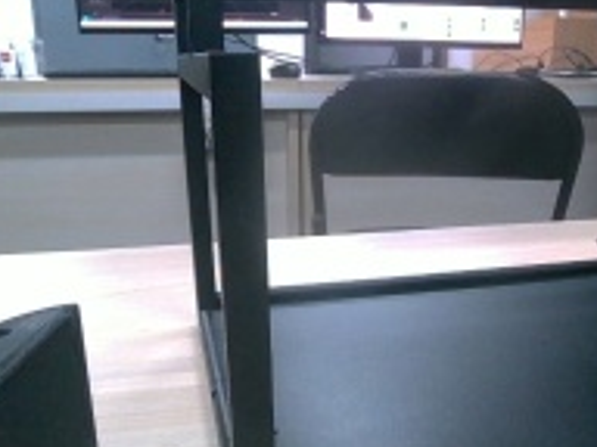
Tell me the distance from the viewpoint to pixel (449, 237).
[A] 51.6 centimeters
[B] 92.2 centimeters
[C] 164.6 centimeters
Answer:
A
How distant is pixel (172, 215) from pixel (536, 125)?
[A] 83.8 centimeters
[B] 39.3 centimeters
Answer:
A
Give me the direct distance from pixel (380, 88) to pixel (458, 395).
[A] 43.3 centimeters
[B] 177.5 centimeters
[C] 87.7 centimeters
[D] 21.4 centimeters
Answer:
C
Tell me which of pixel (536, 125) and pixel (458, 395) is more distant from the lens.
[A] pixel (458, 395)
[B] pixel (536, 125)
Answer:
B
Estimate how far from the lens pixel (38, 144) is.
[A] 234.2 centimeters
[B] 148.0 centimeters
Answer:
B
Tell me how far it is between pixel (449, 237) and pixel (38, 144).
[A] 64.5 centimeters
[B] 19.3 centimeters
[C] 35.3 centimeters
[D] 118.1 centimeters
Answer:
D
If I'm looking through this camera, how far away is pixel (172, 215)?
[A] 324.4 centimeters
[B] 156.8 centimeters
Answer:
B
